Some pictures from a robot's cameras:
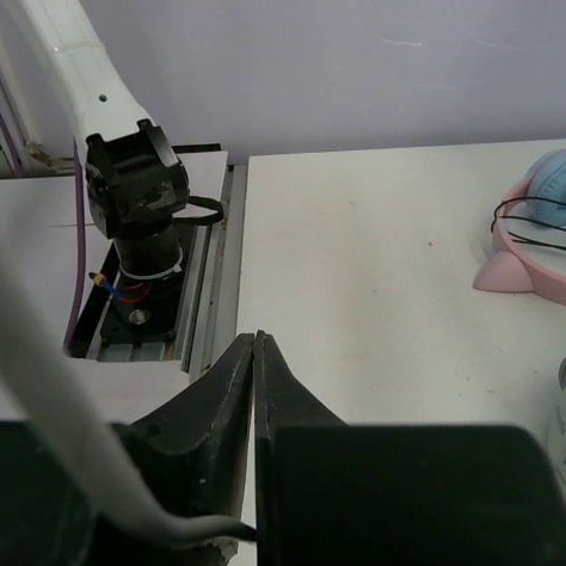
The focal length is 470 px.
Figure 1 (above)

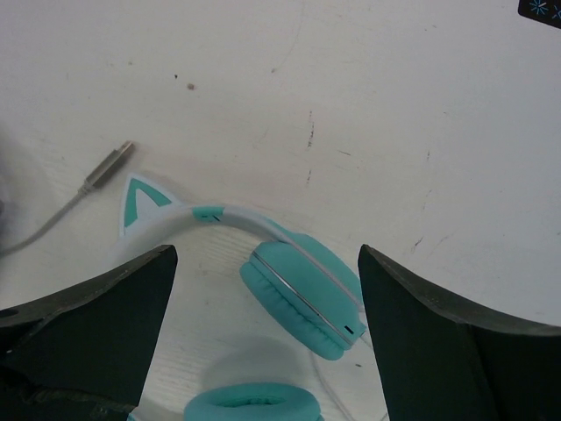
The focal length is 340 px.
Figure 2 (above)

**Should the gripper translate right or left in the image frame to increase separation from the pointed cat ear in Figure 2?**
right

